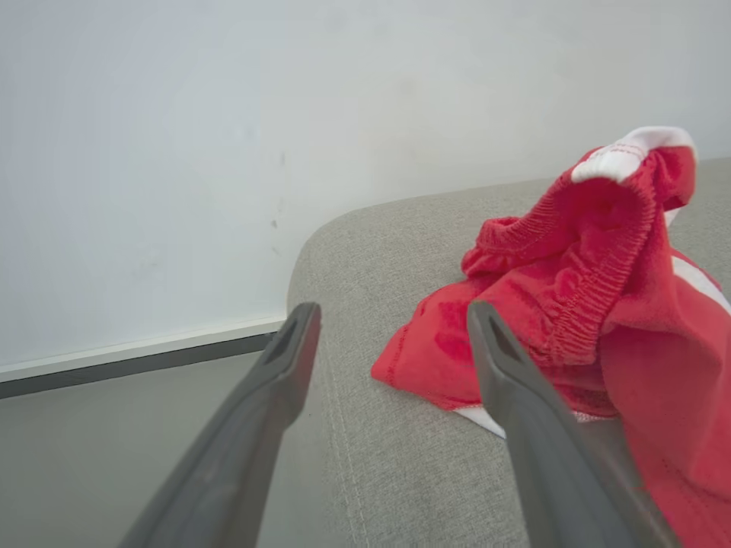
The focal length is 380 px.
Camera distance of the spot at pixel (x=517, y=100) (centimeters)?
Answer:
approximately 49.0 centimetres
distance the spot at pixel (x=177, y=205) and the spot at pixel (x=340, y=476)
Use centimeters.
Answer:
approximately 44.7 centimetres
distance from camera to the spot at pixel (x=459, y=78) (centimeters)?
Answer:
approximately 46.8 centimetres
Who's farther from the camera here, the spot at pixel (x=280, y=306) or the spot at pixel (x=177, y=205)?
Answer:
the spot at pixel (x=280, y=306)
For this image, is the spot at pixel (x=347, y=143) less than 30 centimetres away from the camera? (Y/N)
Answer:
N
I'd like to know the distance between the spot at pixel (x=548, y=138) and the spot at pixel (x=459, y=78). Use centimeters.
Answer:
approximately 16.6 centimetres
